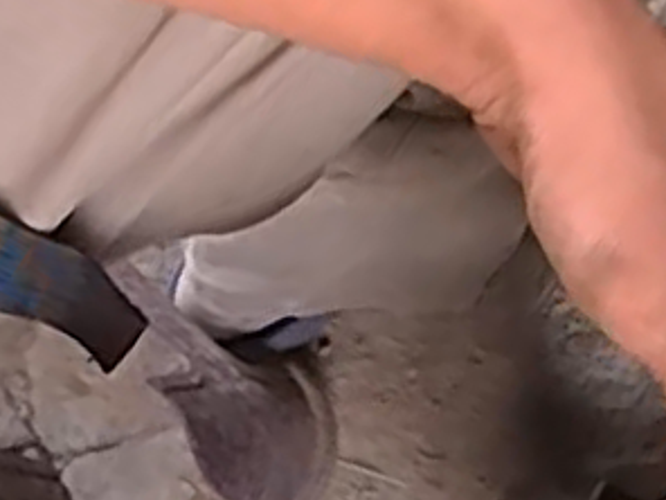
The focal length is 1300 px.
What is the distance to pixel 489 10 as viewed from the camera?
0.270m

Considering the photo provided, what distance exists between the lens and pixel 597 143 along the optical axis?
0.843 feet

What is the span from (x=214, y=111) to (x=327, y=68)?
32 millimetres

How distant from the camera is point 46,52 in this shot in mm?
338

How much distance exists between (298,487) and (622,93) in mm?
471

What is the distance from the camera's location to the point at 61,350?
2.487 ft

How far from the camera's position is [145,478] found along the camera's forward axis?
0.741 metres

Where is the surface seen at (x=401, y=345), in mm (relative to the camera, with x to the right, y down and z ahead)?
(41, 55, 758)

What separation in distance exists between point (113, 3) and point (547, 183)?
0.134m

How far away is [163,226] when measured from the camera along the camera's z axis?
38.2cm

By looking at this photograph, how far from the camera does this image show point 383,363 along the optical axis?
0.758 m

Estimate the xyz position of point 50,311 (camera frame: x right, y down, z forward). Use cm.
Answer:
(-7.4, 1.6, 35.8)

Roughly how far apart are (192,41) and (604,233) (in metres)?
0.137

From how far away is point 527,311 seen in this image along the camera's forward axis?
749 millimetres

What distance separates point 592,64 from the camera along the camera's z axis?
26.3cm

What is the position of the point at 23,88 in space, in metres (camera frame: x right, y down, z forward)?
(-0.077, -0.041, 0.339)

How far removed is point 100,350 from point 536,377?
42.1 cm
